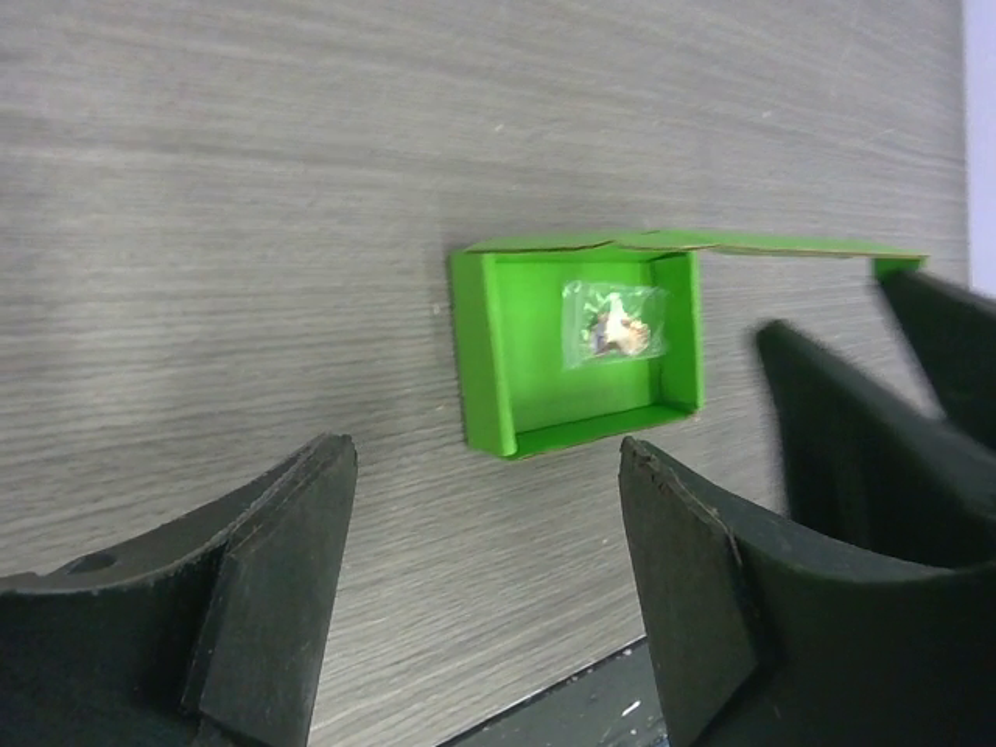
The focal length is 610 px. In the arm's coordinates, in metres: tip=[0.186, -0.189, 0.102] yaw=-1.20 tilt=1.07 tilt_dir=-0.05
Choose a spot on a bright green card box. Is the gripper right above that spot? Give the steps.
Bright green card box: pixel (531, 405)
Where the gripper would land: (342, 437)
Offset right in the image ~ 0.086 m
Offset up in the image ~ 0.012 m
Image right, in the arm's axes = (cos(yaw), sin(yaw)) = (cos(-1.20), sin(-1.20)) = (0.362, -0.932)
Image up, in the arm's axes = (-sin(yaw), cos(yaw)) = (0.932, 0.362)
Move = offset right * image right + offset up * image up = 0.086 * (0.362, -0.932) + 0.012 * (0.932, 0.362) = (0.042, -0.076) m
Goal = tip + move = (0.186, -0.189) + (0.042, -0.076) = (0.228, -0.265) m
Length of the move = sqrt(0.042**2 + (-0.076)**2) = 0.087 m
Lined up (within 0.02 m)? 0.087 >= 0.02, so no
